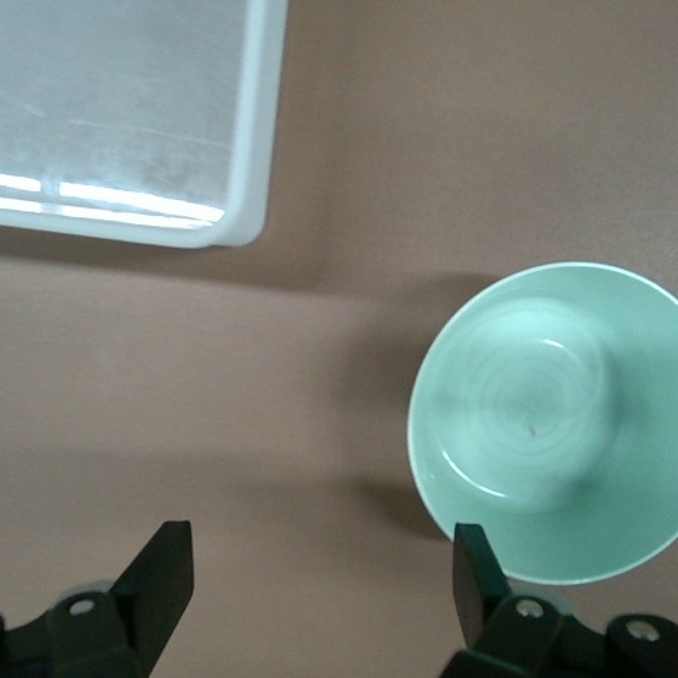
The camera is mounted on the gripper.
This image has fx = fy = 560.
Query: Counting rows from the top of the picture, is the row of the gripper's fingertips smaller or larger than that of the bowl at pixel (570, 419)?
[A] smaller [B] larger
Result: B
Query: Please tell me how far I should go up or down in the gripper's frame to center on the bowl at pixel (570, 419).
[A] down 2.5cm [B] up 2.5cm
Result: B
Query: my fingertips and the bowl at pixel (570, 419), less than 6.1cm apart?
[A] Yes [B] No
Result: B
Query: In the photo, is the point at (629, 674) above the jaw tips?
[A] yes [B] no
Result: B
